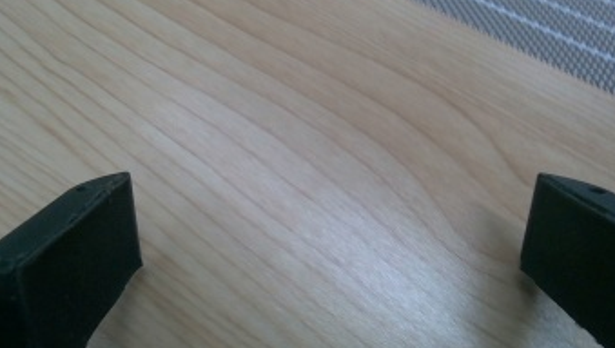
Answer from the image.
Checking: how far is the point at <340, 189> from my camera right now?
10.8cm.
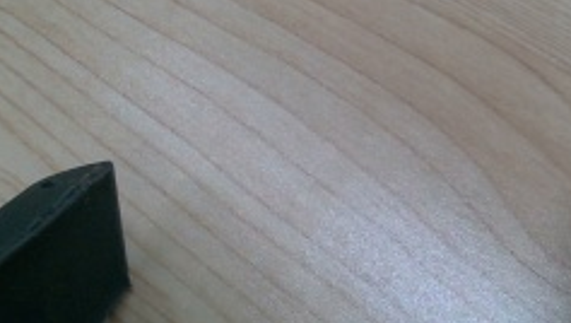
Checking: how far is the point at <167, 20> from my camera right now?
12.5cm.
